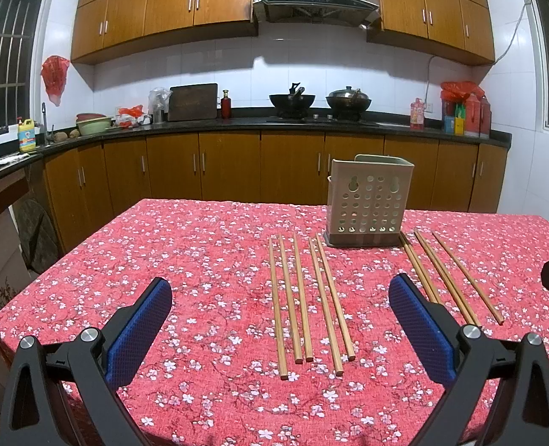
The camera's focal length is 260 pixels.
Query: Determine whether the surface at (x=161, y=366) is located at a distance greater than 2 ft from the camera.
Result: No.
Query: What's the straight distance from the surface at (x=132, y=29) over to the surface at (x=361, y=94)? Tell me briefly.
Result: 5.9 ft
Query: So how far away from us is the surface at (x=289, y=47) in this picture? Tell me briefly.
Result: Around 5.7 ft.
